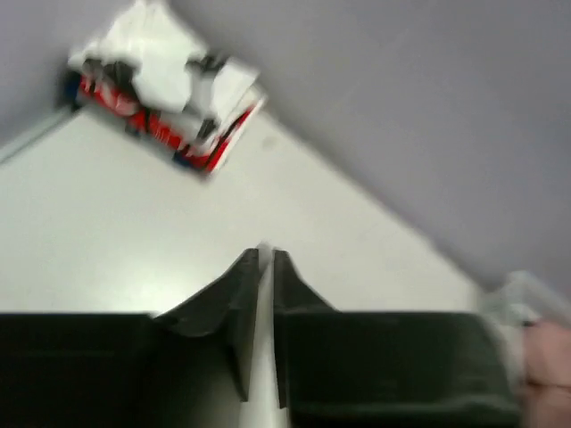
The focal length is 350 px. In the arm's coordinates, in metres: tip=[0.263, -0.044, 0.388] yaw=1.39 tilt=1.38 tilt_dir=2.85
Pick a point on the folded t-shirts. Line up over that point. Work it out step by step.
Folded t-shirts: at (165, 98)
Spot straight below the gripper: (132, 348)
Offset right in the picture ≈ -0.030 m (measured parallel to the ground, though from here the point appears right of the landing spot)
Offset up in the picture ≈ 0.332 m
Picture right, in the arm's axes = (cos(yaw), sin(yaw)) = (cos(1.39), sin(1.39)) = (0.180, 0.984)
Picture up, in the arm's axes = (-sin(yaw), cos(yaw)) = (-0.984, 0.180)
Move = offset right × picture right + offset up × picture up = -0.030 × (0.180, 0.984) + 0.332 × (-0.984, 0.180) = (-0.332, 0.030) m
Goal = tip + move = (0.263, -0.044) + (-0.332, 0.030) = (-0.069, -0.014) m
Length of the move = √((-0.332)² + 0.030²) = 0.333 m
Lined up before the move (within 0.02 m)? 0.333 ≥ 0.02, so no
